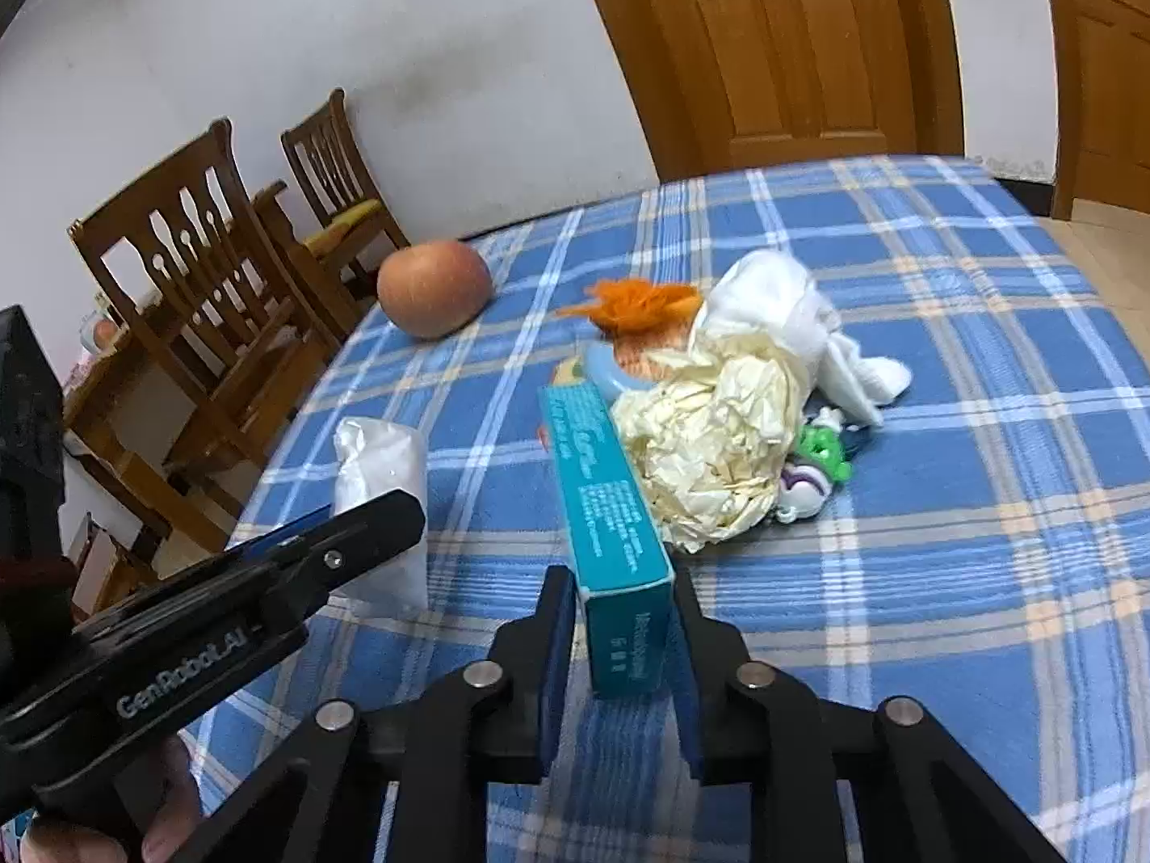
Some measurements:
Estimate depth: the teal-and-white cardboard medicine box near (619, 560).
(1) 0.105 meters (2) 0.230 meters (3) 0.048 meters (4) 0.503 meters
1
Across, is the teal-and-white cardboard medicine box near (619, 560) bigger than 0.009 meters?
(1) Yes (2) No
1
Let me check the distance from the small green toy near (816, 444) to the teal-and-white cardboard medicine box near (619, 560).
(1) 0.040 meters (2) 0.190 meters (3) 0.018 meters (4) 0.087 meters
4
